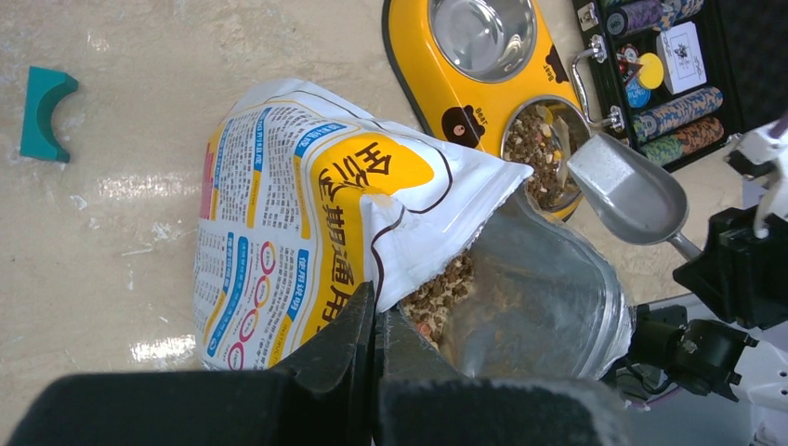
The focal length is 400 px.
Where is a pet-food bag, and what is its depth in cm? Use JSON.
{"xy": [348, 202], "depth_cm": 16.0}
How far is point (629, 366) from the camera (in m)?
0.580
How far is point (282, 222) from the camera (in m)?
0.207
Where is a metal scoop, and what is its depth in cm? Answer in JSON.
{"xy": [636, 197], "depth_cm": 43.4}
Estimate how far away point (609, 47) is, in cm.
51.7
